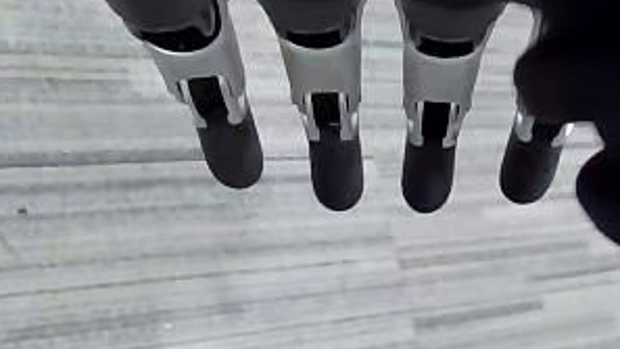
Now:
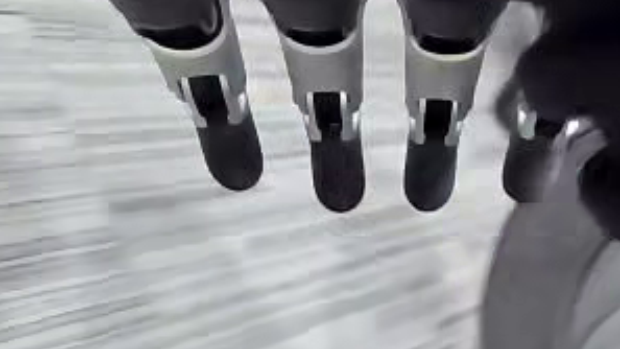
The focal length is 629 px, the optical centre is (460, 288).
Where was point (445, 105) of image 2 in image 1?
on the gripper
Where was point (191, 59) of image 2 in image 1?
on the gripper
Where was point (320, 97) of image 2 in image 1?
on the gripper
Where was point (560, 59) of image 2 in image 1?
on the gripper
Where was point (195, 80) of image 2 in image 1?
on the gripper
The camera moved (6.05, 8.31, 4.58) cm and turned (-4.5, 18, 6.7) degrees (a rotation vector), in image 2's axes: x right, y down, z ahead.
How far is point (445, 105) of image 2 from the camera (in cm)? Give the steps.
In image 1: it moves with the camera, so can't triangulate
Depth ~ 14.7 cm
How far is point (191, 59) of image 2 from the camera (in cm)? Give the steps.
In image 1: it moves with the camera, so can't triangulate
Depth ~ 12.0 cm
